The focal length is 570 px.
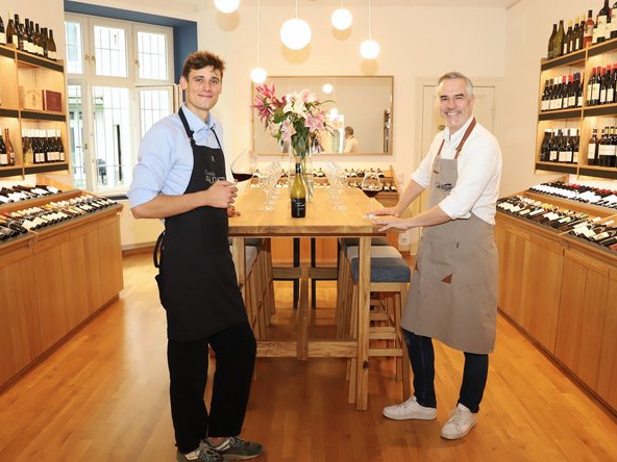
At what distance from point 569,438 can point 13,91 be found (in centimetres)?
427

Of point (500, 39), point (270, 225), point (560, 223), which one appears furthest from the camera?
point (500, 39)

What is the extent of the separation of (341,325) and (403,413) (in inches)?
40.4

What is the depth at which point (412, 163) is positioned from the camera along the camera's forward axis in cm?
748

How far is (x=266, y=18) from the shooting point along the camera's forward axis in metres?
7.24

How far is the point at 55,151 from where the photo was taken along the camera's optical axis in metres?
5.00

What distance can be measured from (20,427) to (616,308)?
3.18m

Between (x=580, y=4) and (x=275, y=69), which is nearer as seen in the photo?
(x=580, y=4)

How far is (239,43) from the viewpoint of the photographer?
288 inches

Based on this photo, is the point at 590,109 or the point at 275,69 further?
the point at 275,69

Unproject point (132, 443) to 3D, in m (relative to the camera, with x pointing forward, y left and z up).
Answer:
(2.80, 0.86, -1.04)

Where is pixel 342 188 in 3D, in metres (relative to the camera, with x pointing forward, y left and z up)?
(3.62, -0.21, 0.27)

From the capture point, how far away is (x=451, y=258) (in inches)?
107

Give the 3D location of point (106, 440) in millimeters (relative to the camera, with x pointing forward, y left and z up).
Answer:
(2834, 997, -1038)

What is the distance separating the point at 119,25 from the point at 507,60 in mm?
4891

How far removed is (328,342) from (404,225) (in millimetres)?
878

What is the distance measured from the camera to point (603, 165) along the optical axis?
3.99 m

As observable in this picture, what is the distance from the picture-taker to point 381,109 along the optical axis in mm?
7375

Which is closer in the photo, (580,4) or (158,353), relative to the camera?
(158,353)

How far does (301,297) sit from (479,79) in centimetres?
474

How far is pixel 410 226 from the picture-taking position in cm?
268

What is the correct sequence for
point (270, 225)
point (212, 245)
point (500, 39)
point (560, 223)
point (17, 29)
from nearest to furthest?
point (212, 245) → point (270, 225) → point (560, 223) → point (17, 29) → point (500, 39)

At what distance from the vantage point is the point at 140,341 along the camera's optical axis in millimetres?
4286
